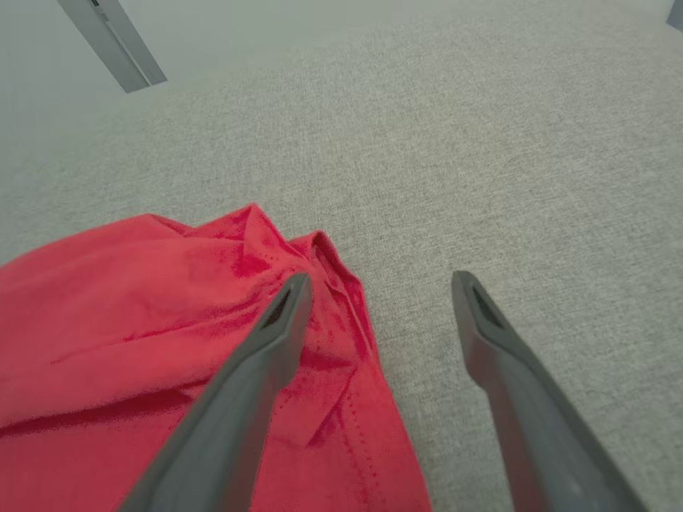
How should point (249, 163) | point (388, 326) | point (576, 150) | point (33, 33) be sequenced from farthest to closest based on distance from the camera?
point (33, 33), point (249, 163), point (576, 150), point (388, 326)

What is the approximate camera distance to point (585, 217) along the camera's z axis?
14.1 cm

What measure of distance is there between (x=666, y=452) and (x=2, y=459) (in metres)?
0.223

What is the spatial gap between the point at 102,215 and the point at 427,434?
205mm

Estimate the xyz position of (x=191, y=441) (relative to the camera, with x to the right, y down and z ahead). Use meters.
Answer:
(-0.025, 0.031, 0.060)

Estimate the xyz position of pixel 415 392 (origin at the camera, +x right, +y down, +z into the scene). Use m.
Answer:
(0.026, 0.047, 0.119)

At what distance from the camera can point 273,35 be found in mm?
575

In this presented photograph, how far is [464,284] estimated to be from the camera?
0.314 ft

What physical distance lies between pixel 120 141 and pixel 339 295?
22.1 cm

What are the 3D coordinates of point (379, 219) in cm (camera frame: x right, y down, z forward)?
(1.8, -1.7, 16.3)

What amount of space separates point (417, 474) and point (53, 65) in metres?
0.770

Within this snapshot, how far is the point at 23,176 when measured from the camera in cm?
26.1

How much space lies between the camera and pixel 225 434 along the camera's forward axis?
62mm

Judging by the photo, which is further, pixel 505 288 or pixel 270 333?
pixel 505 288

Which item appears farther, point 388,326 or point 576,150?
point 576,150

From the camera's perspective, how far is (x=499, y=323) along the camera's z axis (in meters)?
0.082

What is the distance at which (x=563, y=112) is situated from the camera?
182 millimetres

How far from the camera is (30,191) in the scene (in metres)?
0.243

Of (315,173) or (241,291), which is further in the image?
(315,173)

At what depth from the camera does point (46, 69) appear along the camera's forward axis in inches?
22.72

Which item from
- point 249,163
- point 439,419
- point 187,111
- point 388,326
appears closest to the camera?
point 439,419

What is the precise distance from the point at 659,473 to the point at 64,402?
0.184 meters

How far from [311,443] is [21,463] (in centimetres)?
10.6
